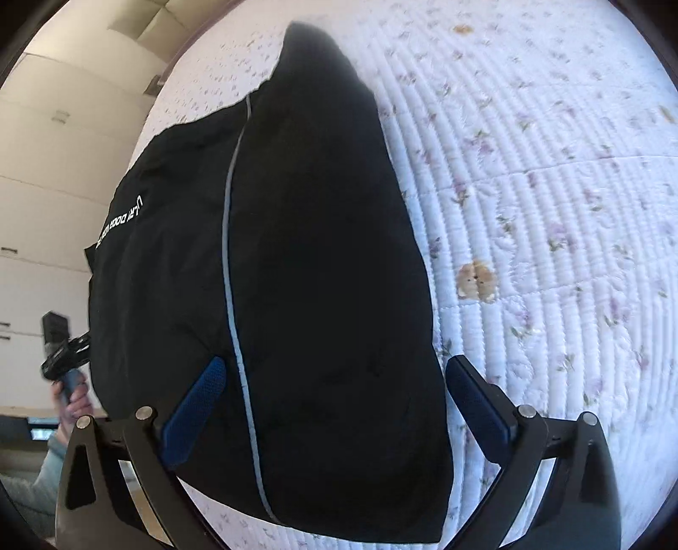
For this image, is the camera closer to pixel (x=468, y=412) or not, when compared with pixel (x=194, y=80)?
yes
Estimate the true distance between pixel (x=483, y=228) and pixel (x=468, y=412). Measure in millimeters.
79
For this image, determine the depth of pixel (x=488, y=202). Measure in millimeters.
103
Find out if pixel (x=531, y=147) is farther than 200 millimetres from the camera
no
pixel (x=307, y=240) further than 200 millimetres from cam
no
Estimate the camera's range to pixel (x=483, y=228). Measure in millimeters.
103
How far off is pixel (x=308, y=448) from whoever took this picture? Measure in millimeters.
87
